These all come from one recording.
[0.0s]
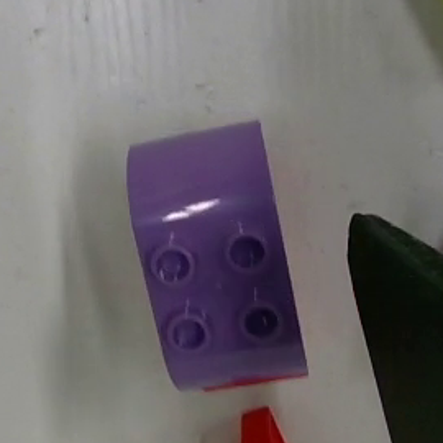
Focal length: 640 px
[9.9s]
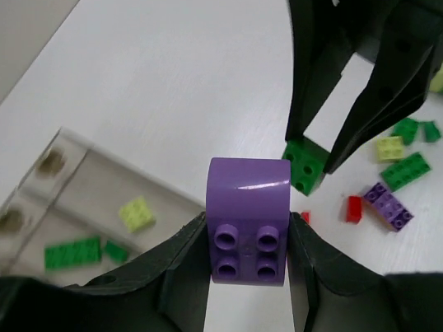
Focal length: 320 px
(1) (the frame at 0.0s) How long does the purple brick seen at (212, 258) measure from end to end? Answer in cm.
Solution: around 5.9 cm
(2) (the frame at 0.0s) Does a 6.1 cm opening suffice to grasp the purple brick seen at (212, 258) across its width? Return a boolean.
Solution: true
